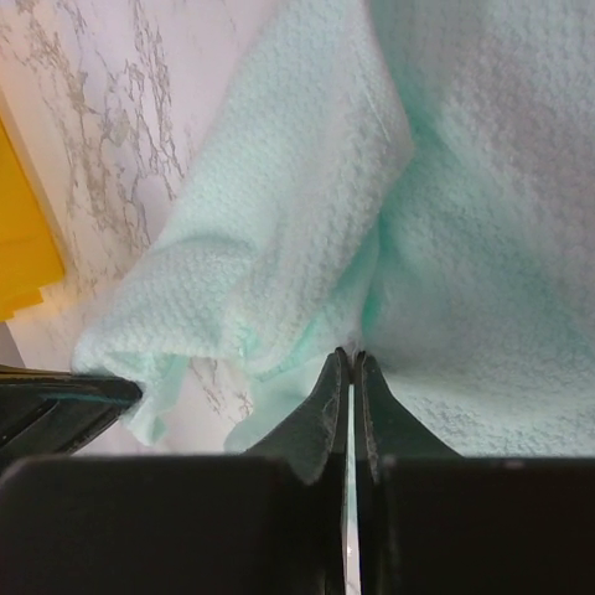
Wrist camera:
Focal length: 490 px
Is the target, the towel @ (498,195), left or right of where the fingers are? Answer: The towel? right.
How far across, left or right, is the yellow tray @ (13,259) from the jaws? (Unit: mm) Answer: Roughly 254 millimetres left for the yellow tray.
What is the projected distance from the fingertips to the towel along the approach direction? (Unit: mm) Answer: 17 millimetres in the pointing direction.
